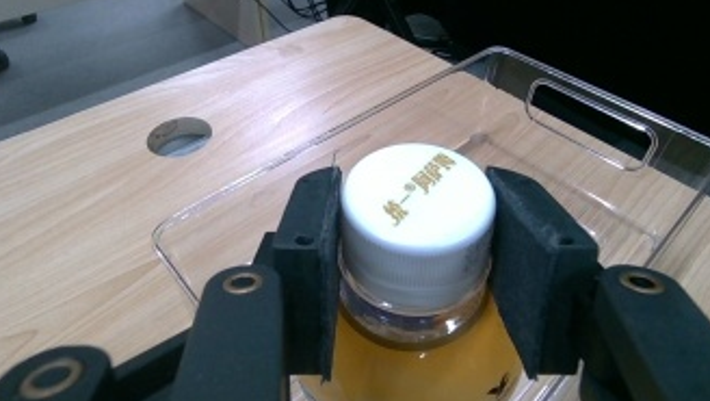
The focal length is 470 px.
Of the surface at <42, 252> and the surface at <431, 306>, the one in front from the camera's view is the surface at <431, 306>.
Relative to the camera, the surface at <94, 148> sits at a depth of 0.36 m.
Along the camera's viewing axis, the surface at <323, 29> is 0.50 m out.
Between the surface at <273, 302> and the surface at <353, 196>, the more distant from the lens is the surface at <353, 196>.
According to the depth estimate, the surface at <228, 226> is 0.31 m from the camera.
